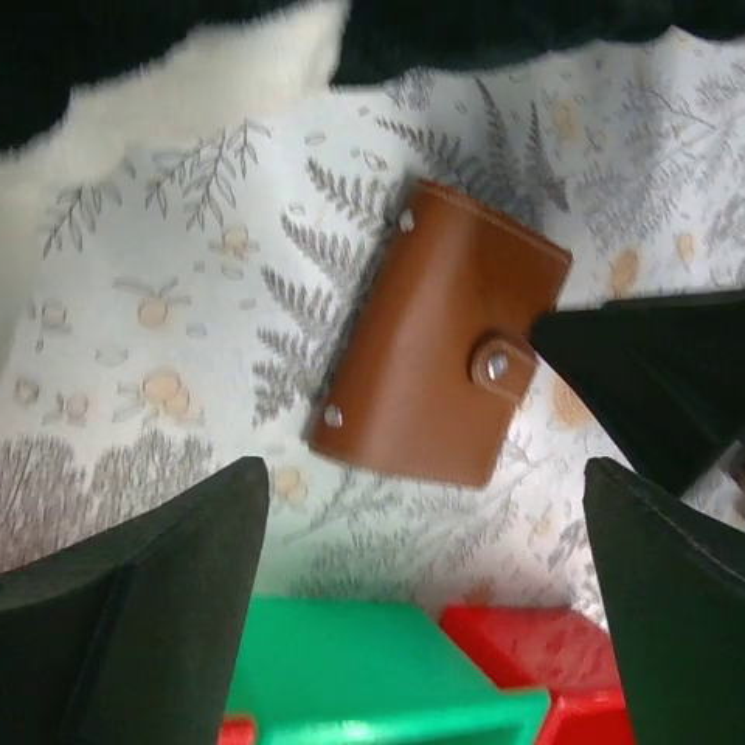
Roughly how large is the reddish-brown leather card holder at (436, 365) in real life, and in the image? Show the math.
Real span: about 10.2 cm
Edges: (390, 474), (503, 215)
Apparent span = sqrt((503 - 390)^2 + (474 - 215)^2) = 283 px
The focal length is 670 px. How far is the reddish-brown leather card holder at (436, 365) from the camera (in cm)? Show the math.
Distance from the camera = focal length * real span / apparent span = 670 * 10.2 / 283 = 24.1 cm
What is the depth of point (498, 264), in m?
0.24
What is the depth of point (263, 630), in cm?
23.3
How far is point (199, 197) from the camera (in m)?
0.20
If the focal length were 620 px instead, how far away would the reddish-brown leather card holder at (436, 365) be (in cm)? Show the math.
Distance from the camera = focal length * real span / apparent span = 620 * 10.2 / 283 = 22.3 cm
